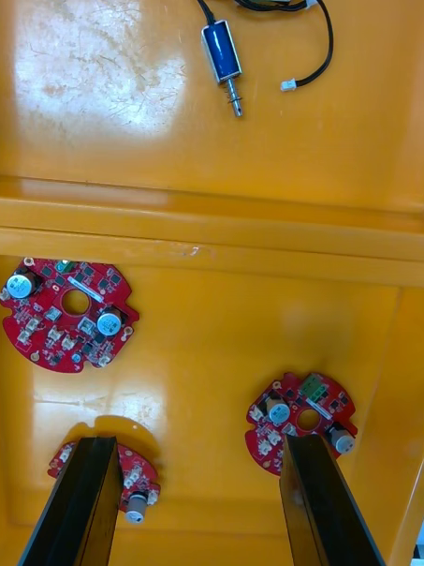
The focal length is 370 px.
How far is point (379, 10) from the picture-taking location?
0.708 feet

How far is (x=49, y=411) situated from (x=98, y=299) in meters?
0.11

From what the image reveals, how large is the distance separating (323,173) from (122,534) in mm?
350

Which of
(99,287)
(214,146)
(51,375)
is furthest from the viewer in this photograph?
(51,375)

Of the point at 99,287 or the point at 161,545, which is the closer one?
the point at 99,287

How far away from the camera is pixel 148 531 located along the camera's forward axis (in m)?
0.34

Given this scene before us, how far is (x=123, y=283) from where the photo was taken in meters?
0.26

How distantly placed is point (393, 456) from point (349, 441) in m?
0.03

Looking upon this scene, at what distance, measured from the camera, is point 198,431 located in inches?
12.01

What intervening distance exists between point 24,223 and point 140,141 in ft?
0.30

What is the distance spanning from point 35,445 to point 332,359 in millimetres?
255

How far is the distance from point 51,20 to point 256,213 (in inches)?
6.60

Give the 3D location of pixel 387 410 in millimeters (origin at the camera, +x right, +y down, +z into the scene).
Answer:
(134, 98, 285)

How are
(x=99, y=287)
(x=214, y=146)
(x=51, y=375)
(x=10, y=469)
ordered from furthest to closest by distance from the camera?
(x=10, y=469)
(x=51, y=375)
(x=99, y=287)
(x=214, y=146)

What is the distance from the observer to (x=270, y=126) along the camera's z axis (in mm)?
234

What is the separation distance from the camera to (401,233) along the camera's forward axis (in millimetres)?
194

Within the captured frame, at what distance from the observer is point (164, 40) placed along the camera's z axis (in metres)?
0.22

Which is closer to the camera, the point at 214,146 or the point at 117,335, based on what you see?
the point at 214,146

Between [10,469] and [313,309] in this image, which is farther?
[10,469]

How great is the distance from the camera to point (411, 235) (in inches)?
7.66

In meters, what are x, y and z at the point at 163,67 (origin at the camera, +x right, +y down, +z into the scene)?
(-0.030, -0.132, 0.221)

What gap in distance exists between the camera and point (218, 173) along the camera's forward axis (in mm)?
242

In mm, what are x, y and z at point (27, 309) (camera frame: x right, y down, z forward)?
(-130, 19, 255)
